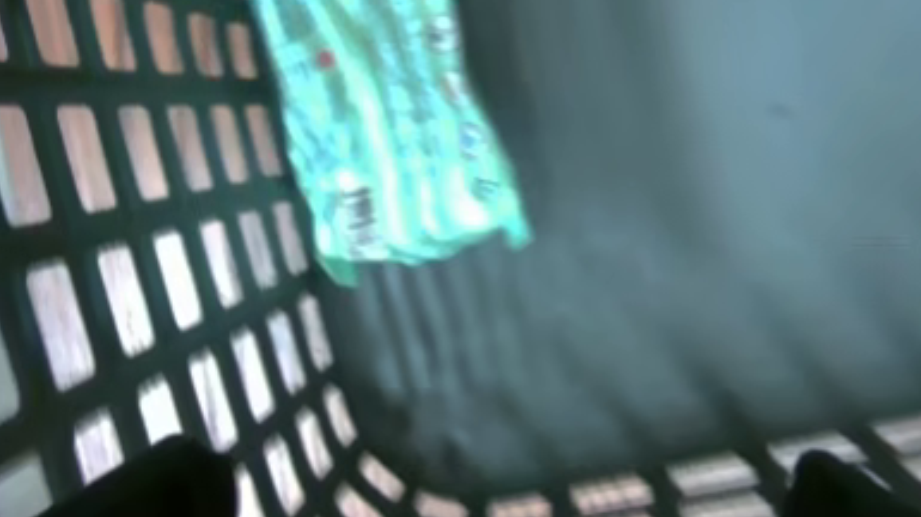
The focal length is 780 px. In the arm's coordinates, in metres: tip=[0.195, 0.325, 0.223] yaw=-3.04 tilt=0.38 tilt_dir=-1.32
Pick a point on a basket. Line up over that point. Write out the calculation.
Basket: at (37, 297)
Spot straight below the gripper: (529, 257)
Error right in the picture ≈ -0.102 m
Error up in the picture ≈ 0.008 m (as if seen from straight overhead; perspective puts the point's pixel below the landing spot)
Picture right, in the arm's axes = (cos(yaw), sin(yaw)) = (cos(-3.04), sin(-3.04)) = (-0.995, -0.101)
Picture up, in the arm's axes = (-sin(yaw), cos(yaw)) = (0.101, -0.995)
Move = error right · picture right + error up · picture up = -0.102 · (-0.995, -0.101) + 0.008 · (0.101, -0.995) = (0.102, 0.002) m
Goal = tip + move = (0.195, 0.325) + (0.102, 0.002) = (0.297, 0.327) m
Distance to move = √(0.102² + 0.002²) = 0.102 m
Lined up already (within 0.02 m)? 0.102 ≥ 0.02, so no
